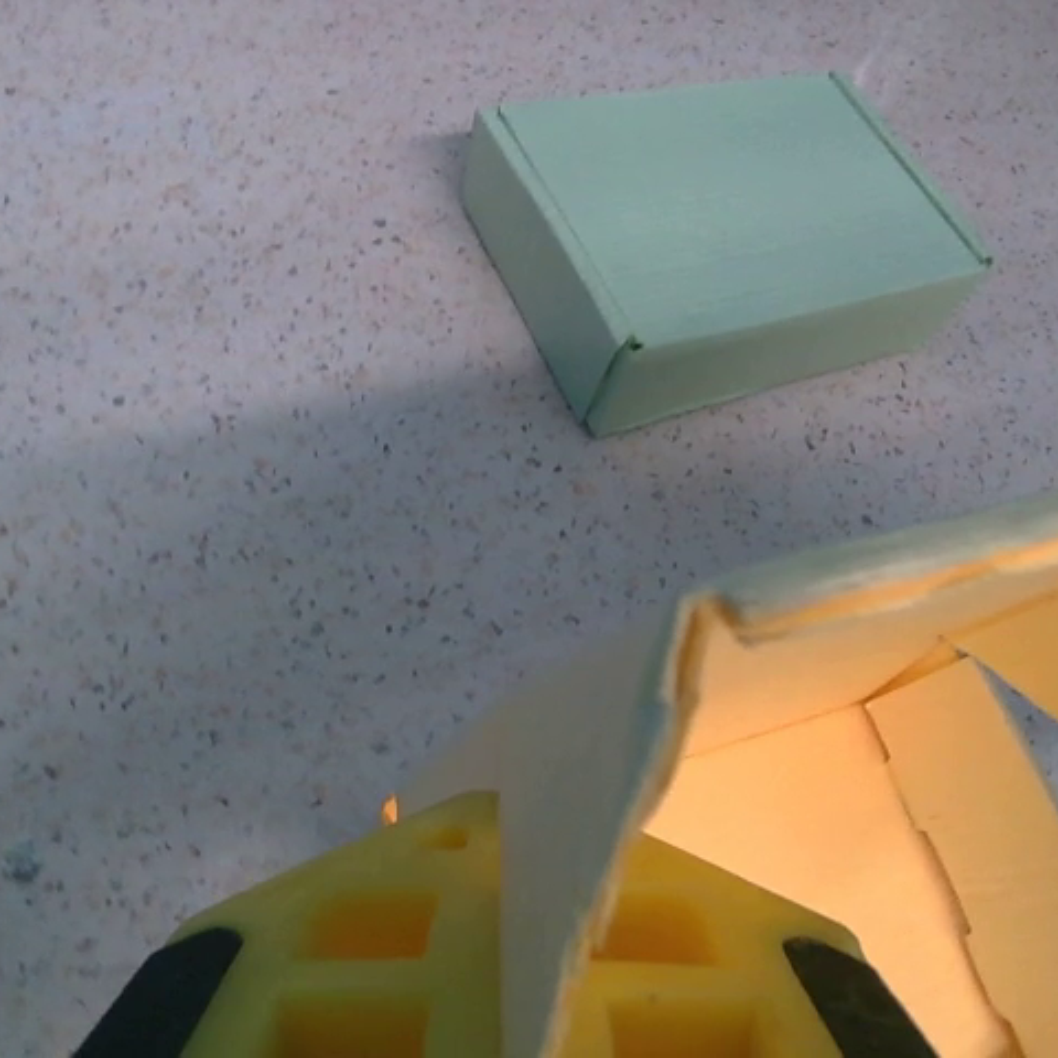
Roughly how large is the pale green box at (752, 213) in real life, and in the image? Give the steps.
True size ≈ 15.5 cm
Edges: (505, 283), (917, 168)
Size in the image = √((917 - 505)² + (283 - 168)²) = 428 px
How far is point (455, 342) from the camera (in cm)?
27.9
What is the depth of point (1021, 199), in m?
0.39
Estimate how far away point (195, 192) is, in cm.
28.7
